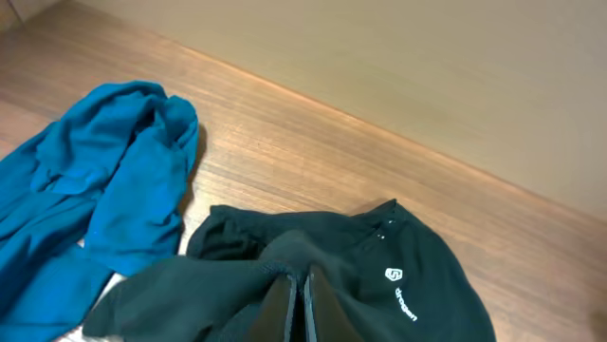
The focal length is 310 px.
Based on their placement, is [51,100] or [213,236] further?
[51,100]

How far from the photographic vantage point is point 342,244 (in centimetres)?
44.9

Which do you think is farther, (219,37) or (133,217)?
(219,37)

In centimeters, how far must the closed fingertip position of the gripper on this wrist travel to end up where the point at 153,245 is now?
36.5

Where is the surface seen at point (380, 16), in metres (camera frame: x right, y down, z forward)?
(0.117, -0.235, 0.466)

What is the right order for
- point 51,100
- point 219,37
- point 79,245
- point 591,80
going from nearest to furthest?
point 79,245, point 591,80, point 51,100, point 219,37

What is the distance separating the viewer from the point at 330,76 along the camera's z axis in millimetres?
584

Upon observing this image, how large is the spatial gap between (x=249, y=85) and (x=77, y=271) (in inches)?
16.53

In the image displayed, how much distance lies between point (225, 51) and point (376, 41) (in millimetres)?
306

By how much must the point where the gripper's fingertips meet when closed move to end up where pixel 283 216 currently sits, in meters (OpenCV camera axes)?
(-0.031, 0.033, 0.367)

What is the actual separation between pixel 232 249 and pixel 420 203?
34.2 centimetres

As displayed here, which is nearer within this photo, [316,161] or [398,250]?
[398,250]

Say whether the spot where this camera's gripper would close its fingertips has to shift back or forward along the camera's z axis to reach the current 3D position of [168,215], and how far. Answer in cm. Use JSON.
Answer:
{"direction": "forward", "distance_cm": 32.5}

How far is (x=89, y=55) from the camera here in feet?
1.885

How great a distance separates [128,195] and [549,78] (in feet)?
2.054

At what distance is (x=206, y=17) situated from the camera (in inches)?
22.64

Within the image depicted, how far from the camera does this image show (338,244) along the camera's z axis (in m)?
0.444

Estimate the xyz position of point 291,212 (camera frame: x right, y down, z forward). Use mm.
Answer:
(-20, 64, 483)

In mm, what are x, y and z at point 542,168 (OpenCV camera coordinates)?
(457, -5, 582)

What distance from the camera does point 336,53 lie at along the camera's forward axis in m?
0.542

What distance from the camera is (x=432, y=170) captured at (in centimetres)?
60.6

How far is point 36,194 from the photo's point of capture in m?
0.406

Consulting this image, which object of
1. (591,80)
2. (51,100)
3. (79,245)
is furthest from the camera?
(51,100)

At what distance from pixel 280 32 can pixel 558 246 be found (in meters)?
0.651

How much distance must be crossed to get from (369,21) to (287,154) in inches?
9.96

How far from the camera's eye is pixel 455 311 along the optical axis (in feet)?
1.383

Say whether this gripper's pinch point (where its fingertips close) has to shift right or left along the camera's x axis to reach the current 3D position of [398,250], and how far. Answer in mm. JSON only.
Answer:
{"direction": "right", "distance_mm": 141}
